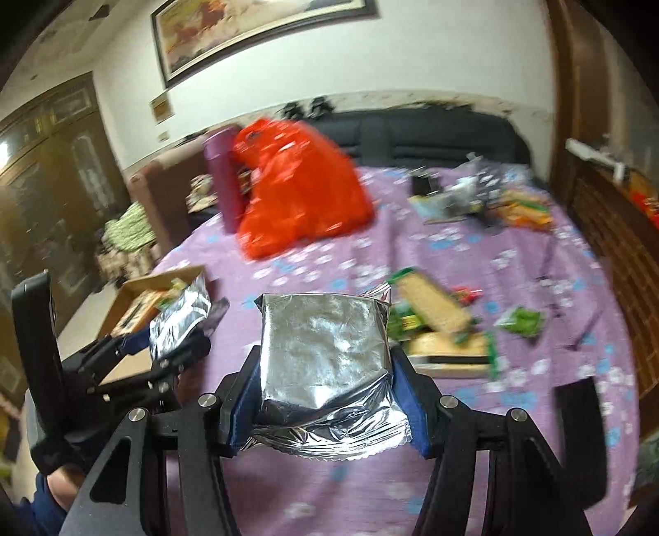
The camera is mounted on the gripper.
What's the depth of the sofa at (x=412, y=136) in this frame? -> approx. 121.3 centimeters
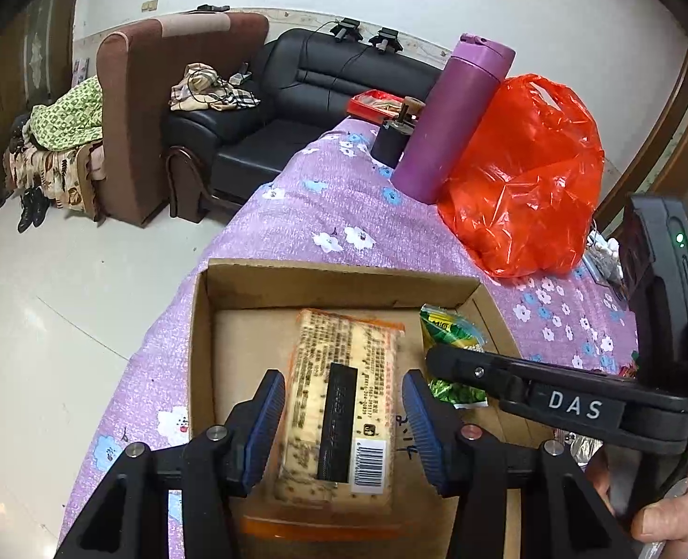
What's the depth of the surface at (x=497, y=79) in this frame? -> approx. 22.4 centimeters
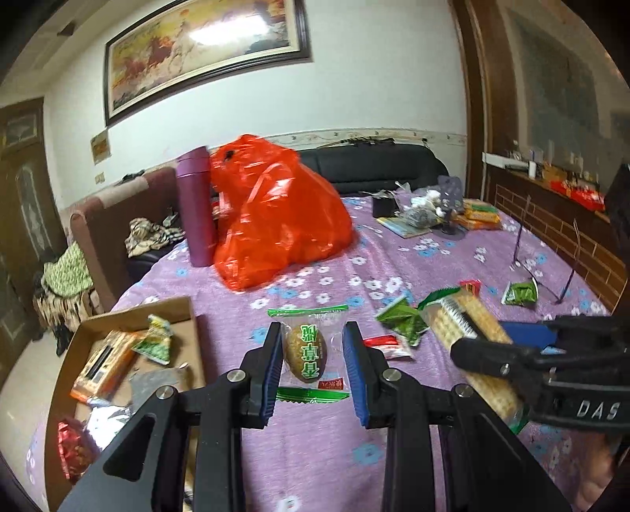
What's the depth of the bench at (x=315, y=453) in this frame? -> approx. 15.5 centimeters
